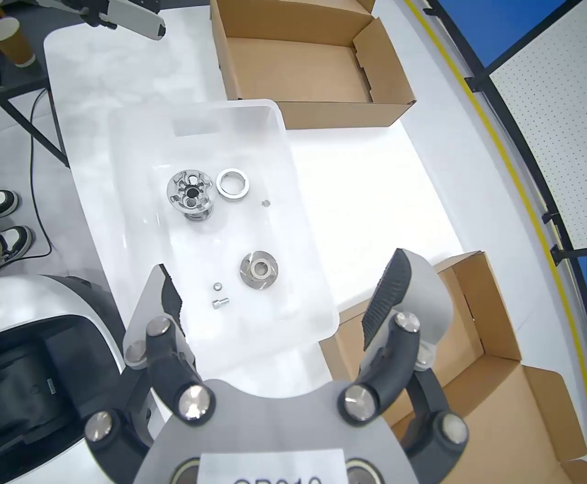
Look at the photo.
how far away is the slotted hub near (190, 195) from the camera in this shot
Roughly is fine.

Roughly 28cm

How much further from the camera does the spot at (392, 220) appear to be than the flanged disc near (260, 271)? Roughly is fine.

Roughly 8cm

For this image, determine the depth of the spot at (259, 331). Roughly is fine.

Roughly 31cm

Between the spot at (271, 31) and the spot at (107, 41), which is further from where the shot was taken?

The spot at (271, 31)

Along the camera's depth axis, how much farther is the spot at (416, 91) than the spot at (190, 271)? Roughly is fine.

Roughly 101cm

